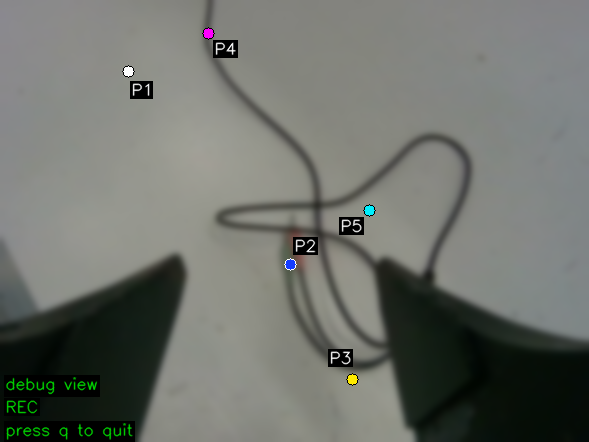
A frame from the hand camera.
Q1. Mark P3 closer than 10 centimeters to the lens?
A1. no

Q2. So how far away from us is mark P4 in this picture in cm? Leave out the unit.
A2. 38.7

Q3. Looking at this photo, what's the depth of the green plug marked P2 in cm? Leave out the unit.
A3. 29.3

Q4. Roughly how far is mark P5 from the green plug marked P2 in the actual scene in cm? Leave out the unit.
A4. 8.7

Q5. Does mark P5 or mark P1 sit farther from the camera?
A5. mark P1

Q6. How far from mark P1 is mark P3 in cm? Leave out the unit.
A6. 36.2

